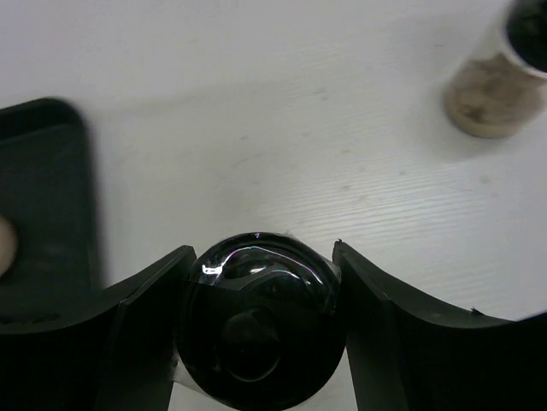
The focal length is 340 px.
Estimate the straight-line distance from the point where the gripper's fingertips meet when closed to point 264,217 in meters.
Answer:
0.12

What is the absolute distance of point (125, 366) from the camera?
80 millimetres

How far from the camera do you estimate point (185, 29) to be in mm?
315

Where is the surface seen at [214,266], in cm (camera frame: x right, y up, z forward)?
(-2.0, -1.9, 11.1)

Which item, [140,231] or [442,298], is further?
[140,231]

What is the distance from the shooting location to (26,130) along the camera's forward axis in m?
0.31

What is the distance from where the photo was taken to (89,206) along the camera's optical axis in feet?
0.90

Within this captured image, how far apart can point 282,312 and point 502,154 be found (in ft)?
0.80

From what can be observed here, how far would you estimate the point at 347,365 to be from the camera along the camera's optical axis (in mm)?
238

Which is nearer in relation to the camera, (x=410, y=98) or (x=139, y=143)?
(x=410, y=98)

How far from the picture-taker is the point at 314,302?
0.11 metres

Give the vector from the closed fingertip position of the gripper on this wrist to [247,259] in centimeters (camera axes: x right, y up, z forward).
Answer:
(-0.4, 0.2, -3.8)

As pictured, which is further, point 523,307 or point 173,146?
point 173,146

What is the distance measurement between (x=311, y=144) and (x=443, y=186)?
0.11 m

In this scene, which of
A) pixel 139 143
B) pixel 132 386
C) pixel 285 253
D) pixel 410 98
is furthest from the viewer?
pixel 139 143

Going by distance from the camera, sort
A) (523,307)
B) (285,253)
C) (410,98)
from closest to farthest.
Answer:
(285,253), (523,307), (410,98)

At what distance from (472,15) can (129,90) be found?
0.31 metres

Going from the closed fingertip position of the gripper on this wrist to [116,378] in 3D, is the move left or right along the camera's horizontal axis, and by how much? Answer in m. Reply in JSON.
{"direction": "left", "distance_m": 0.031}

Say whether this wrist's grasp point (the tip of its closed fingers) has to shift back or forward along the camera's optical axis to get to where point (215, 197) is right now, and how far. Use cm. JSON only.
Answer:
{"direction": "forward", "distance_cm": 12.8}

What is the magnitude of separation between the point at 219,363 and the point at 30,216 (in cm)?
27.9

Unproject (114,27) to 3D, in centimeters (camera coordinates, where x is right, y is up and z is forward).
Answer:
(-15.7, 17.7, 32.5)

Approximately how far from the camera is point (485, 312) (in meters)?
0.24

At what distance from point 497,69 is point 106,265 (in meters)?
0.31

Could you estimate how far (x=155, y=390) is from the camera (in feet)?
0.33

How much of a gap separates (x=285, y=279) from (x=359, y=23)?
27.3 cm

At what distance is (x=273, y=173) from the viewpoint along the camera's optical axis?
0.28m

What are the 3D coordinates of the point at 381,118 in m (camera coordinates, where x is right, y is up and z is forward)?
(0.087, 0.073, 0.274)
